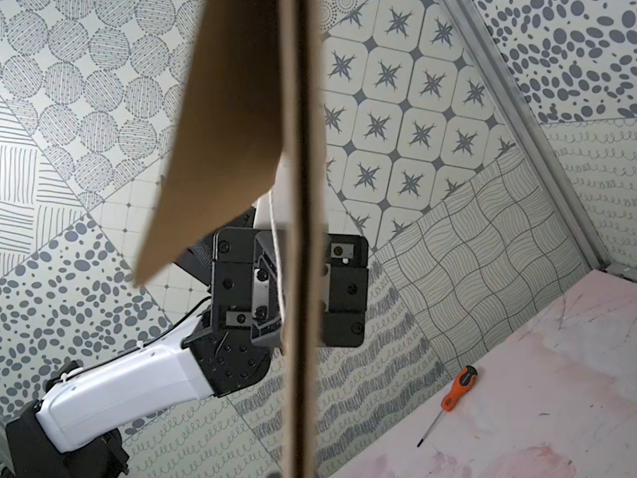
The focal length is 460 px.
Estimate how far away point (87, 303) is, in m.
0.781
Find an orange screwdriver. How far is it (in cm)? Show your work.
Location: (468, 376)
Opposite edges: (417, 446), (474, 368)
Size in the image = √((474 − 417)² + (446 − 368)²) = 97 px
Actual size ≈ 15.5 cm
Distance = focal length × actual size / size in the image = 460 × 15.5 / 97 = 73.5 cm
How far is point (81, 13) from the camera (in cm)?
71.0
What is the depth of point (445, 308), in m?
0.856
